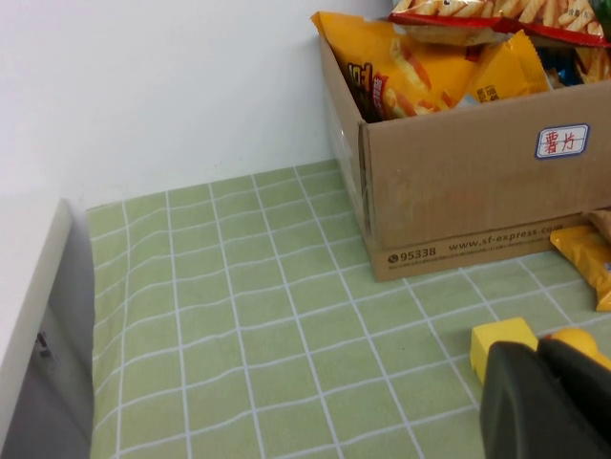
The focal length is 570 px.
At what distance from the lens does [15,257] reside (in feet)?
1.926

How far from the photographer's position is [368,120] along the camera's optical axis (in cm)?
54.2

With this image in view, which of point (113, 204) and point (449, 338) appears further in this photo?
point (113, 204)

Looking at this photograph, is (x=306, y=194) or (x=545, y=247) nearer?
(x=545, y=247)

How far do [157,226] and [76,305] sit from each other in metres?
0.198

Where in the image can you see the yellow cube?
[501,335]

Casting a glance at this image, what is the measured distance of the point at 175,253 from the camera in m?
0.597

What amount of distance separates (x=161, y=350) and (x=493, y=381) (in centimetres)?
41.5

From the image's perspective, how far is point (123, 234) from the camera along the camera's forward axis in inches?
25.64

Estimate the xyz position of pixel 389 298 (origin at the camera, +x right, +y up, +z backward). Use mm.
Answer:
(76, -53, -502)

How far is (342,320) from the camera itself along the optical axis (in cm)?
48.8

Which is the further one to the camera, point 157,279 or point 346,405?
point 157,279

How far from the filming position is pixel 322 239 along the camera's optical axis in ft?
1.921

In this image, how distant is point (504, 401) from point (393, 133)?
0.328 m

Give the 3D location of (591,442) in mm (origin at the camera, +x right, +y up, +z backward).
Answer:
(38, -27, -76)

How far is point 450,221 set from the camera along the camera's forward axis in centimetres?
47.6

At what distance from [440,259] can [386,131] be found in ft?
0.498

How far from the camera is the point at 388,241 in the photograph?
48.1 centimetres
